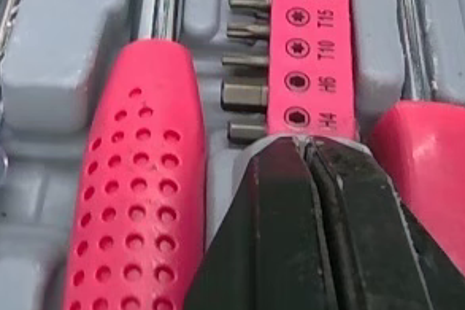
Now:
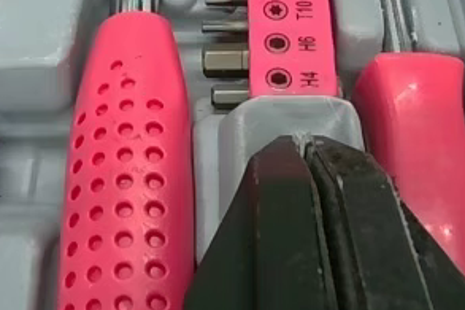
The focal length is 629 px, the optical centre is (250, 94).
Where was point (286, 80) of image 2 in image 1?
[304, 119]
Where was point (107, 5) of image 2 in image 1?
[128, 30]
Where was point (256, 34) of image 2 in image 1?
[276, 70]
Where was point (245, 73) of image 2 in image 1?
[262, 109]
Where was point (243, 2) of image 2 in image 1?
[264, 36]
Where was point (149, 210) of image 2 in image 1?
[160, 244]
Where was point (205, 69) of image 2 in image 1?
[223, 102]
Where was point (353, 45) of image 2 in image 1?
[373, 89]
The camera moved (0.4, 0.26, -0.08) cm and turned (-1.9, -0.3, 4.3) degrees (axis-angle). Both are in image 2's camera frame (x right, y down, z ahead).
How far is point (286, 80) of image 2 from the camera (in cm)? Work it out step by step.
Same point in image 1: (304, 119)
Lens distortion: small
Without the rotation = (304, 119) rotated by (1.9, 0.3, -4.3) degrees = (308, 94)
Disparity in x = 308 - 286 = 22 px
Pixels from centre = 308 - 250 = 58 px
Depth = (focal length * move right - pixels from centre * move ahead) / disparity = (629 * 0.4 - 58 * (-0.08)) / 22 = (251.6 - (-4.64)) / 22 = 256.24 / 22 = 11.6 cm
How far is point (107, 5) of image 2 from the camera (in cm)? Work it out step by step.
Same point in image 1: (128, 30)
Lens distortion: small
Without the rotation = (128, 30) rotated by (1.9, 0.3, -4.3) degrees = (126, 18)
Disparity in x = 126 - 107 = 19 px
Pixels from centre = 126 - 250 = -124 px
Depth = (focal length * move right - pixels from centre * move ahead) / disparity = (629 * 0.4 - (-124) * (-0.08)) / 19 = (251.6 - 9.92) / 19 = 241.68 / 19 = 12.7 cm
